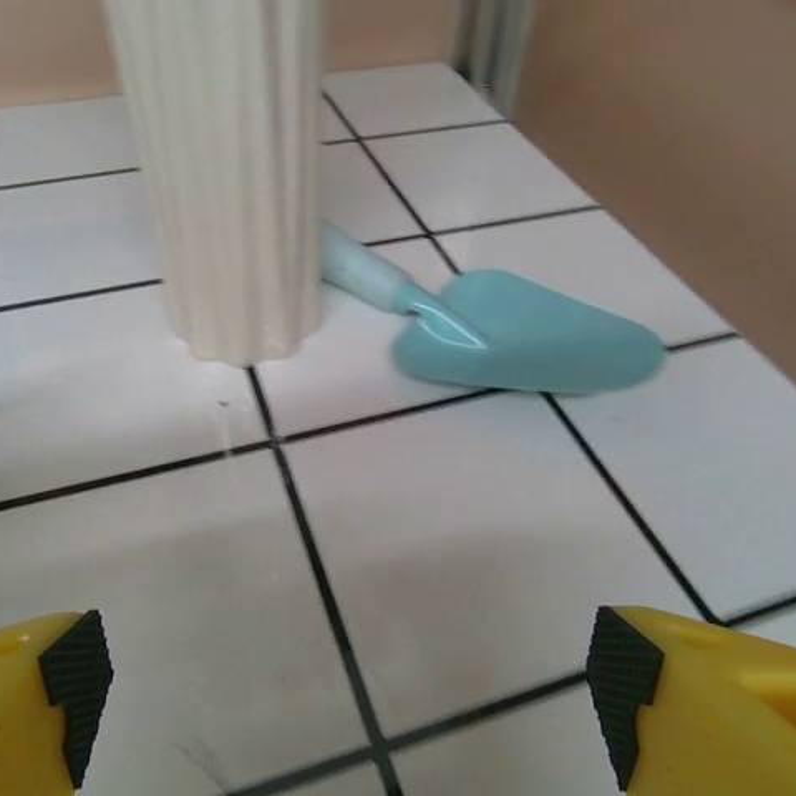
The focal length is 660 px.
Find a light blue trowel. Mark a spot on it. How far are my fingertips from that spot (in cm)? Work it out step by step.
Where the fingertips would meet: pixel (349, 646), depth ≈ 9.3 cm
Light blue trowel: pixel (518, 327), depth ≈ 25.0 cm
Ahead = object depth - fingertip depth = 25.0 - 9.3 = 15.7 cm
Right of the fingertips ≈ 6.8 cm
Down from the fingertips ≈ -6.4 cm
Straight-line distance = sqrt(ahead^2 + right^2 + down^2) = sqrt(15.7^2 + 6.8^2 + (-6.4)^2) = 18.3 cm
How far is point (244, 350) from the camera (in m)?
0.239
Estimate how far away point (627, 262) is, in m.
0.296
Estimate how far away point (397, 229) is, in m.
0.310
